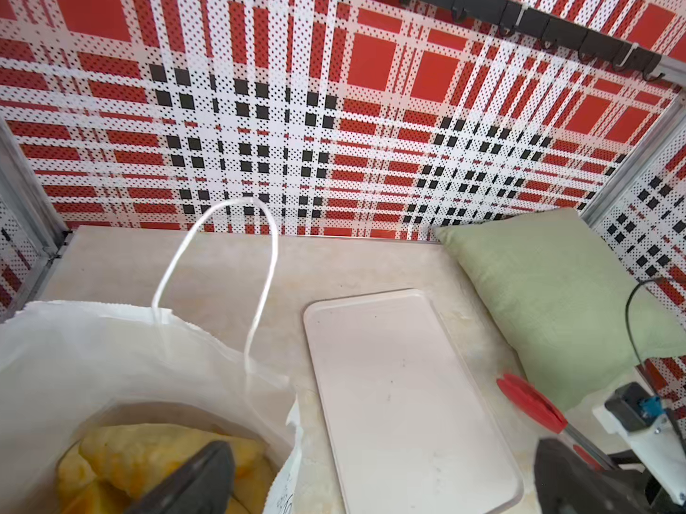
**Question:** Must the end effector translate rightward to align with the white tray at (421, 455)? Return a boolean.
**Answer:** True

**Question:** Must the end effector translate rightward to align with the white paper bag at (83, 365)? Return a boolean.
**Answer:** False

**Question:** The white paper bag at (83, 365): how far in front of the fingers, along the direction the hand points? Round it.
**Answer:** 6 inches

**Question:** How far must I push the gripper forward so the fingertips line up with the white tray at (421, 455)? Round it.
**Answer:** 10 inches

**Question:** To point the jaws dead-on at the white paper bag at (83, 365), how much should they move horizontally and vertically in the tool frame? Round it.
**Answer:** Left 10 inches; down 4 inches

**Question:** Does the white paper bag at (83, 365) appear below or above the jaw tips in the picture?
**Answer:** Above

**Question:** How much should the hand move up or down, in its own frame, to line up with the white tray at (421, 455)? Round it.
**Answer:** Down 14 inches

